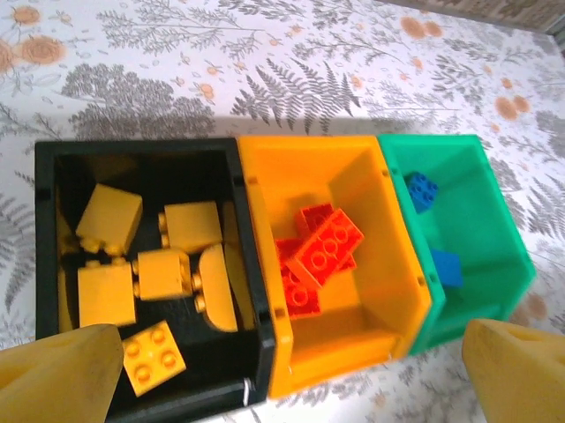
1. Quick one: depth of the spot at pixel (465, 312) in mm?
300 millimeters
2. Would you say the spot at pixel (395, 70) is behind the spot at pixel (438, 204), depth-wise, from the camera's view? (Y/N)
Y
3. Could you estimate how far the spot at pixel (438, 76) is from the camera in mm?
474 millimeters
